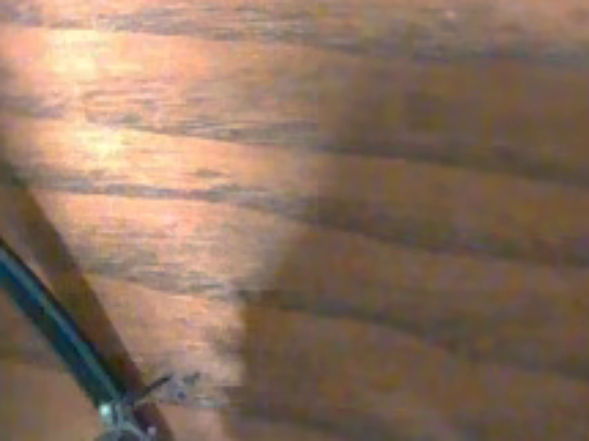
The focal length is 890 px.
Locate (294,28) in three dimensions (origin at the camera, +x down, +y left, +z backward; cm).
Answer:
(-2.5, 0.0, -11.7)

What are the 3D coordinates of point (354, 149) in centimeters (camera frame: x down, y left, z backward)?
(-0.9, -0.8, -11.3)

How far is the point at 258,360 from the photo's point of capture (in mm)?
118

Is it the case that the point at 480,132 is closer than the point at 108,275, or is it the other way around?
the point at 480,132

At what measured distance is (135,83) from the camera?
0.415 feet

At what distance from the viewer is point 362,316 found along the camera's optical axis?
112 mm

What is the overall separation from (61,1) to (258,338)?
5.5cm

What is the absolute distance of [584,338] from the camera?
101 mm

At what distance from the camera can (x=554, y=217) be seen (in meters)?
0.10

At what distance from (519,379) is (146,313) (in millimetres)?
51

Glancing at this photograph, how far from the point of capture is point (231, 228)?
12.0 cm

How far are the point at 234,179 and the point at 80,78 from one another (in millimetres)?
27

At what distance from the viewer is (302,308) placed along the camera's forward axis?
116mm

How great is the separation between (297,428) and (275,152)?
1.39 inches

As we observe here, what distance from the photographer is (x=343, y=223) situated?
0.11m

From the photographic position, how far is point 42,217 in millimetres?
132

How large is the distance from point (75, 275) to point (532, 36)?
2.74 inches

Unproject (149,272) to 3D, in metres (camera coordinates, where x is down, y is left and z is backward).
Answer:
(0.007, 0.018, -0.125)
